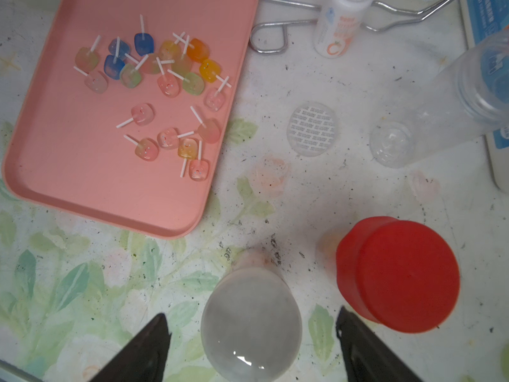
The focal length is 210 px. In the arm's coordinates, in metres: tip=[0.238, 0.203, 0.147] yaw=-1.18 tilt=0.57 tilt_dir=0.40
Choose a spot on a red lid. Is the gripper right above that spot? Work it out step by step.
Red lid: at (408, 276)
Where the gripper would land: (256, 306)
Error right in the picture ≈ 0.093 m
Error up in the picture ≈ 0.011 m
Picture right, in the arm's axes = (cos(yaw), sin(yaw)) = (cos(-1.18), sin(-1.18)) = (0.381, -0.925)
Picture up, in the arm's axes = (-sin(yaw), cos(yaw)) = (0.925, 0.381)
Move = error right × picture right + error up × picture up = 0.093 × (0.381, -0.925) + 0.011 × (0.925, 0.381) = (0.046, -0.082) m
Goal = tip + move = (0.238, 0.203) + (0.046, -0.082) = (0.284, 0.121) m
Distance to move = √(0.046² + (-0.082)²) = 0.094 m
Lined up (within 0.02 m)? 0.094 ≥ 0.02, so no
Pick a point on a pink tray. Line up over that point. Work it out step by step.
Pink tray: at (73, 167)
Where the gripper would land: (256, 306)
Error right in the picture ≈ -0.208 m
Error up in the picture ≈ 0.099 m
Picture right, in the arm's axes = (cos(yaw), sin(yaw)) = (cos(-1.18), sin(-1.18)) = (0.381, -0.925)
Picture up, in the arm's axes = (-sin(yaw), cos(yaw)) = (0.925, 0.381)
Move = error right × picture right + error up × picture up = -0.208 × (0.381, -0.925) + 0.099 × (0.925, 0.381) = (0.012, 0.230) m
Goal = tip + move = (0.238, 0.203) + (0.012, 0.230) = (0.250, 0.433) m
Distance to move = √(0.012² + 0.230²) = 0.230 m
Lined up before moving (within 0.02 m)? 0.230 ≥ 0.02, so no
